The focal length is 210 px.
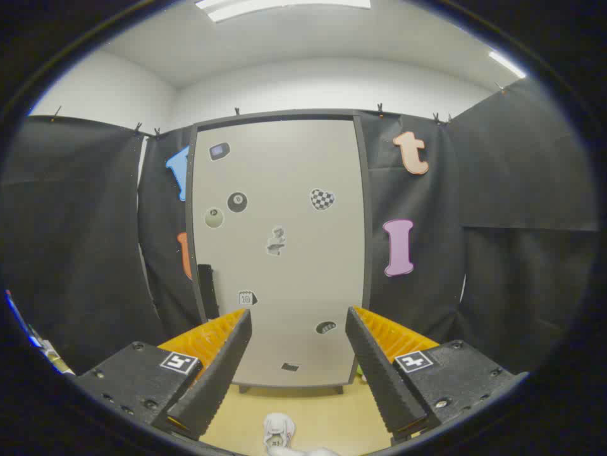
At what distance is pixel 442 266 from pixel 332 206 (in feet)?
3.005

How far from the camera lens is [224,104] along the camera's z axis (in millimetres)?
1101

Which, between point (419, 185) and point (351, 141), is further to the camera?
point (419, 185)

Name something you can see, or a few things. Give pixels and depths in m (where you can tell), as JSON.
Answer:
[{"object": "shoe cabinet", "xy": [277, 253], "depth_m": 0.403}, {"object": "floor", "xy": [318, 411]}, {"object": "pale shoe", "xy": [277, 432]}, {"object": "dark vertical handle", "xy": [207, 290], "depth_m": 0.397}]

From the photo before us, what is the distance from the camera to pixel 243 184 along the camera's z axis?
1.315 ft

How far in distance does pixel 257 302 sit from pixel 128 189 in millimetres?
1061

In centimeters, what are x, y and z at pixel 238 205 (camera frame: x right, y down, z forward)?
(-13.1, -5.3, 40.1)

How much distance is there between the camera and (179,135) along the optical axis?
3.155 ft

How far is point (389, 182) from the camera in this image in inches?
37.01

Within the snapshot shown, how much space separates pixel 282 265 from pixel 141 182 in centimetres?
112.1

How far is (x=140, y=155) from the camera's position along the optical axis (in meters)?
0.883

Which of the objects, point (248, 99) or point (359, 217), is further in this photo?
point (248, 99)

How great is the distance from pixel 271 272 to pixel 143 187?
1078mm

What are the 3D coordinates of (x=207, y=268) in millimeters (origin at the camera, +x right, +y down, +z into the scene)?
(-203, 96, 397)

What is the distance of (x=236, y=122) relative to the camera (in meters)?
0.404

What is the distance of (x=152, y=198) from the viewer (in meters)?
0.922

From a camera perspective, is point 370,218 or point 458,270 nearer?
point 370,218

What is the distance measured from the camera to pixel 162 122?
1.046m
